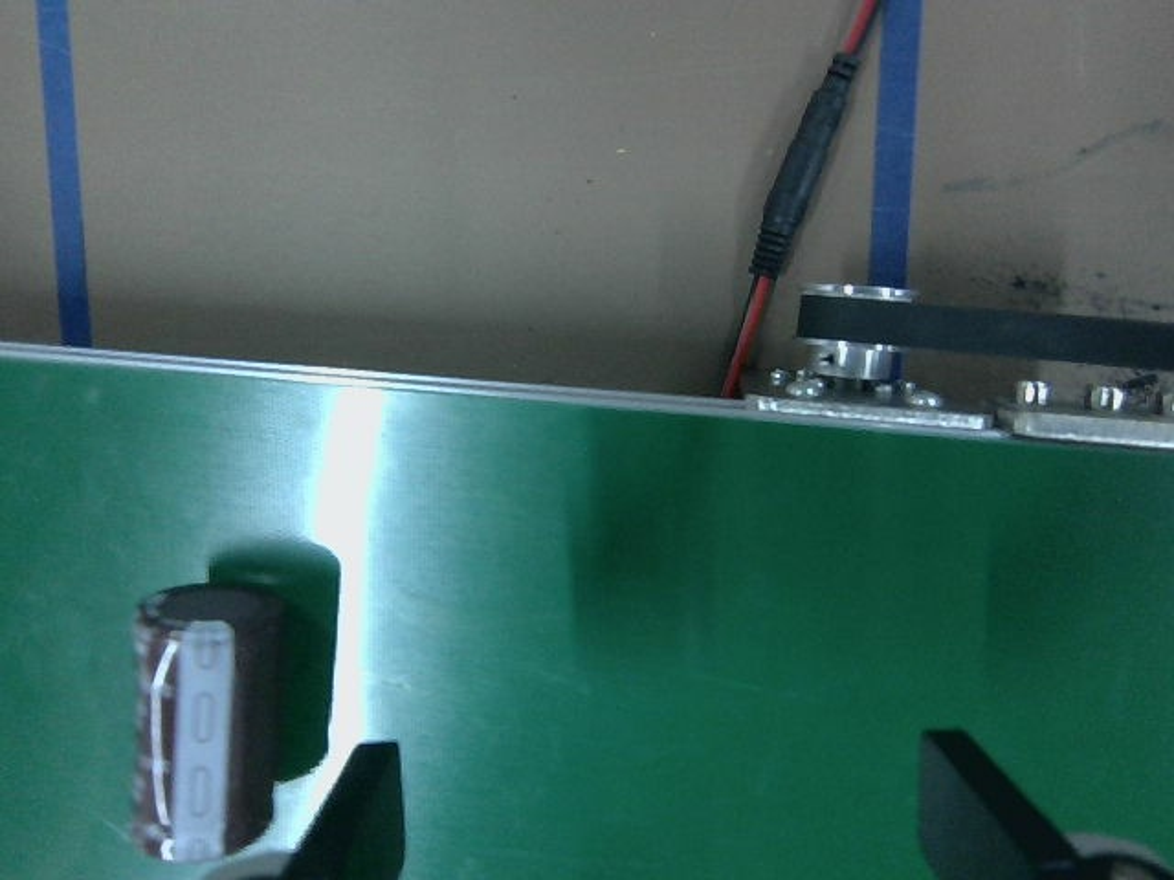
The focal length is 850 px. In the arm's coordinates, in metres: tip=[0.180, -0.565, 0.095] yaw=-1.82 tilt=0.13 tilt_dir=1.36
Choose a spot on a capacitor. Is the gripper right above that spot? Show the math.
Capacitor: pixel (206, 637)
Going straight down, the gripper lands at: (662, 695)
Gap right in the image ≈ -0.095 m
Gap up in the image ≈ 0.016 m
Image right, in the arm's axes = (cos(yaw), sin(yaw)) = (cos(-1.82), sin(-1.82)) = (-0.247, -0.969)
Image up, in the arm's axes = (-sin(yaw), cos(yaw)) = (0.969, -0.247)
Move = gap right × image right + gap up × image up = -0.095 × (-0.247, -0.969) + 0.016 × (0.969, -0.247) = (0.039, 0.088) m
New position = tip + move = (0.180, -0.565) + (0.039, 0.088) = (0.219, -0.477) m
Distance to move = √(0.039² + 0.088²) = 0.096 m
Lined up (within 0.02 m)? 0.096 ≥ 0.02, so no
